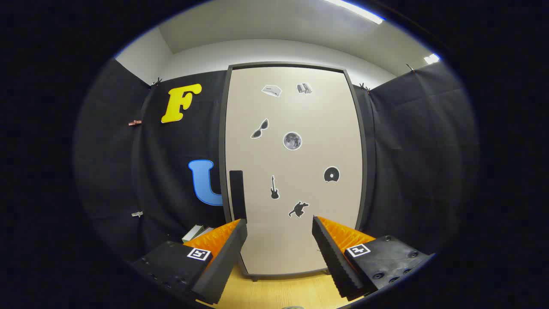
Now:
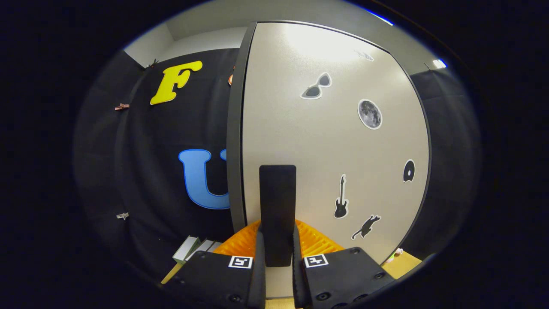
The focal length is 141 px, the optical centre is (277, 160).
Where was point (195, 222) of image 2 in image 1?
[200, 217]
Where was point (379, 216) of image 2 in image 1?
[306, 203]
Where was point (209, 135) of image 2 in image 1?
[211, 149]
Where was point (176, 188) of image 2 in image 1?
[187, 190]
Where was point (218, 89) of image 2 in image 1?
[216, 112]
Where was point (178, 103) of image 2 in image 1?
[185, 122]
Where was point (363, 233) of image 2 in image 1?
[297, 213]
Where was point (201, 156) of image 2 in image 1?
[206, 165]
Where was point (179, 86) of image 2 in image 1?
[184, 107]
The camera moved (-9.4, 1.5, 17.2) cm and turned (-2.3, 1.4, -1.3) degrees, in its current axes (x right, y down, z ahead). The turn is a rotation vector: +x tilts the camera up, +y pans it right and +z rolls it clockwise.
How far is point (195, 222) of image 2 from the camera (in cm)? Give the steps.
Same point in image 1: (200, 217)
Lens distortion: too large to triangulate
Depth by eye: about 52.9 cm
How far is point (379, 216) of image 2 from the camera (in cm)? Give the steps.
Same point in image 1: (306, 203)
Lens distortion: too large to triangulate
Depth by eye: about 16.5 cm
